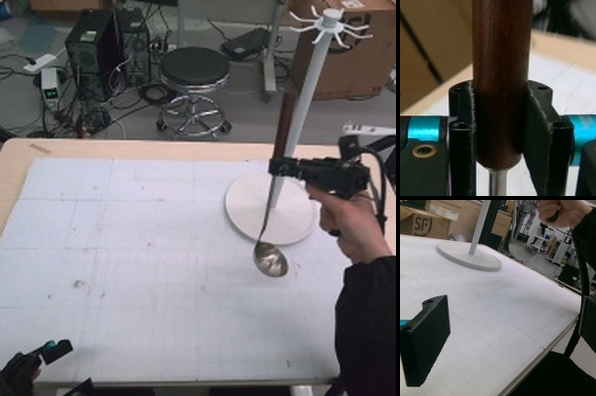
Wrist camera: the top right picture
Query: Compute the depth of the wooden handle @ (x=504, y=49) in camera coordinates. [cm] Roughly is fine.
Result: 8 cm.
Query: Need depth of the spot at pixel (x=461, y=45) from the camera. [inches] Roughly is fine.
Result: Looks like 84 in.
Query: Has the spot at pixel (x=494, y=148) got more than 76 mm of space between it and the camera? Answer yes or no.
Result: yes
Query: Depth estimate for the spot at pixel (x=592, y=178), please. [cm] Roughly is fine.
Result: It's about 7 cm away.
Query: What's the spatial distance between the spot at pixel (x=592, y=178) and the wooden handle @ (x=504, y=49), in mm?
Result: They're about 41 mm apart.
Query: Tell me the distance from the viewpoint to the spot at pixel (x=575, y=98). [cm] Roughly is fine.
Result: About 47 cm from the camera.
